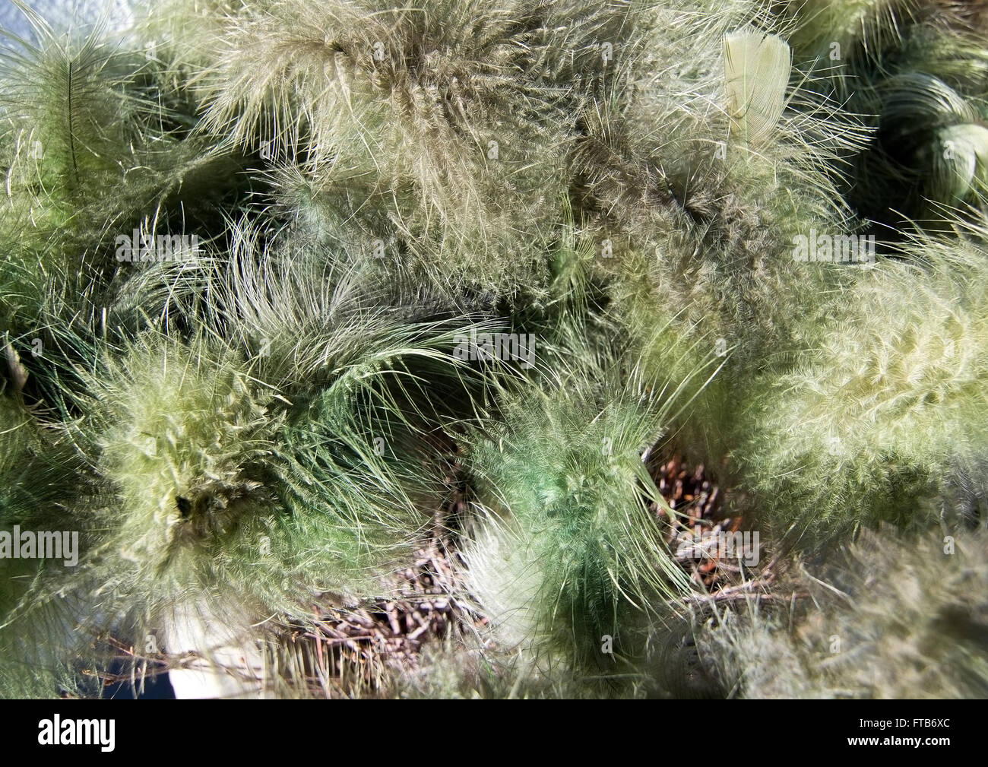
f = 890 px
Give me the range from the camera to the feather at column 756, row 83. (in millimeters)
Approx. 174mm.
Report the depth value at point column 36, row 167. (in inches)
Approx. 6.8in.
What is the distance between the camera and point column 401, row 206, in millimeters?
Approx. 176mm.
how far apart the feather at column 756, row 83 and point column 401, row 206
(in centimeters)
Approx. 7.3cm.
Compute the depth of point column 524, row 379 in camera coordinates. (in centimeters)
Approx. 17.8cm.
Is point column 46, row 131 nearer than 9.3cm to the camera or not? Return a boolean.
False
